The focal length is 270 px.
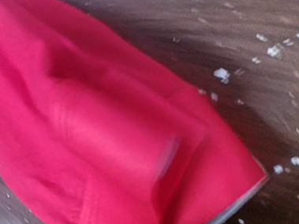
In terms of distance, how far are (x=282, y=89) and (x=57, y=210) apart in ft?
0.327

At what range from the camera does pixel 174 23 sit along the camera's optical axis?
9.0 centimetres

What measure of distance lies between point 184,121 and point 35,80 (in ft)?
0.195

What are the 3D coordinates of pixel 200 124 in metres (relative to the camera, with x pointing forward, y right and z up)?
(0.078, 0.015, -0.004)

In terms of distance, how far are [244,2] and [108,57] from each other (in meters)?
0.050

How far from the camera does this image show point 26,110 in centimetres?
10.6

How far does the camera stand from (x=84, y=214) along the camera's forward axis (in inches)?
3.85

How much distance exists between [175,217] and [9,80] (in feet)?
0.297

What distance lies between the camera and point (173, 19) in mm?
90

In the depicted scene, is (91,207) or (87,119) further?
(91,207)

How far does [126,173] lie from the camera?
74mm

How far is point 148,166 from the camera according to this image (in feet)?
0.234

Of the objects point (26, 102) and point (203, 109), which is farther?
point (26, 102)

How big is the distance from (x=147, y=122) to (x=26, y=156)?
7.0 cm

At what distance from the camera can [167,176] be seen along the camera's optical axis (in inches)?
3.04

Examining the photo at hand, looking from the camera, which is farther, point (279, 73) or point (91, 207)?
point (91, 207)

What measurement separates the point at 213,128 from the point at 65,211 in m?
0.072

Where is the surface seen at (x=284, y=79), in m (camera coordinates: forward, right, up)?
(0.071, 0.040, 0.009)

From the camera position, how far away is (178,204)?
0.081 meters

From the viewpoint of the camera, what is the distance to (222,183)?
2.98 inches

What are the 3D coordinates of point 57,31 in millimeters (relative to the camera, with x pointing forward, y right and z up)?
(100, -37, 33)
